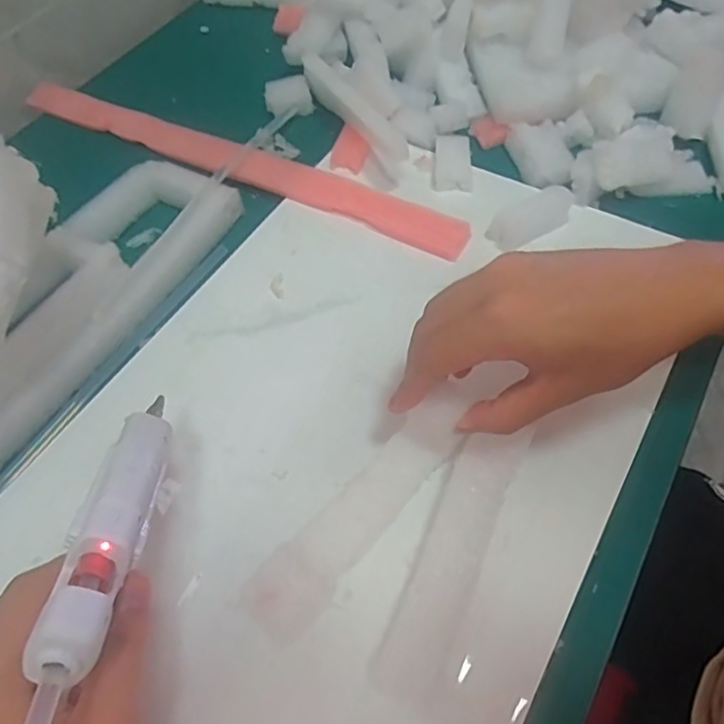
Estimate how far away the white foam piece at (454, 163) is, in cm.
46.5
